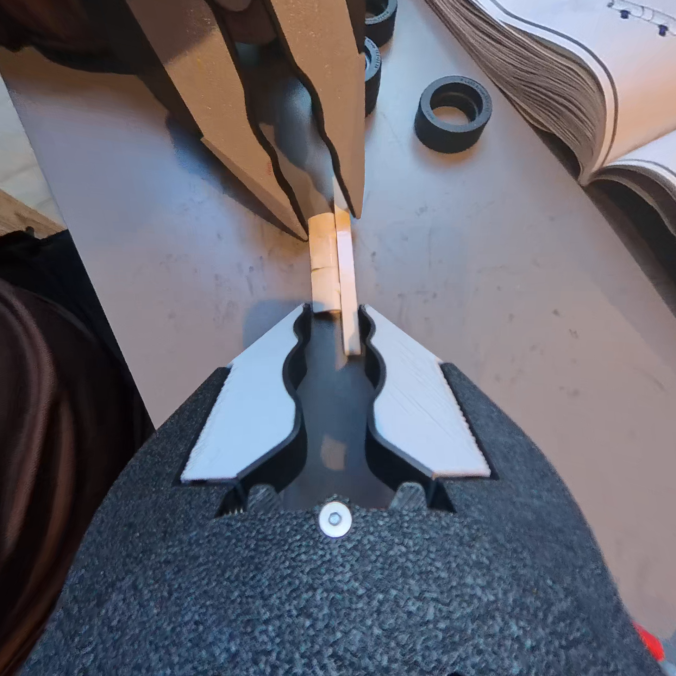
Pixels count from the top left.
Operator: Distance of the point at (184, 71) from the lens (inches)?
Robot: 4.2
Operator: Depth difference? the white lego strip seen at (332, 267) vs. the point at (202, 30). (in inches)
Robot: 2.1
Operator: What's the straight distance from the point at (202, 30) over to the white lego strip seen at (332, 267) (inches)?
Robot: 3.9
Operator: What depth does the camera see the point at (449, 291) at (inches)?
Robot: 6.2
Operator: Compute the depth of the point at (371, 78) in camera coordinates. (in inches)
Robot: 6.4
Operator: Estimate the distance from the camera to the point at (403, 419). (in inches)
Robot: 3.0
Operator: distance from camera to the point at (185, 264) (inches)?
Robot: 6.4
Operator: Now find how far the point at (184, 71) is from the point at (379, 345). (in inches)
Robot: 4.9
